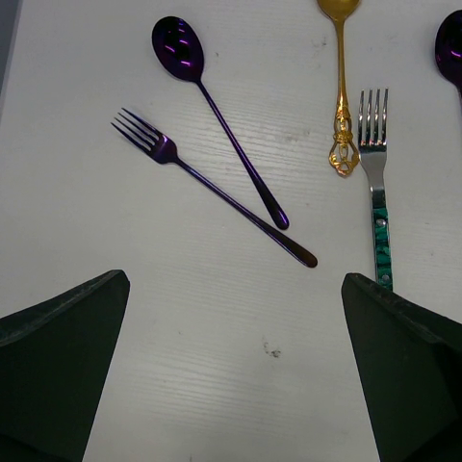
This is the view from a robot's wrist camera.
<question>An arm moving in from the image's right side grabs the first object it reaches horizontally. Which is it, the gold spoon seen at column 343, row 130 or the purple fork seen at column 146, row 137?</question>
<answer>the gold spoon</answer>
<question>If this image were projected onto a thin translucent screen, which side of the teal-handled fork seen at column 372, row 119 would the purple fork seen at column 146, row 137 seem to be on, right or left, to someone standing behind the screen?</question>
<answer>right</answer>
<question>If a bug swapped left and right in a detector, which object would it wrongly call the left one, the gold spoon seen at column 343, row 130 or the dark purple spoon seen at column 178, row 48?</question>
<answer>the gold spoon</answer>
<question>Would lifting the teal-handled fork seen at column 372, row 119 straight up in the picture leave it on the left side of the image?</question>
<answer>no</answer>
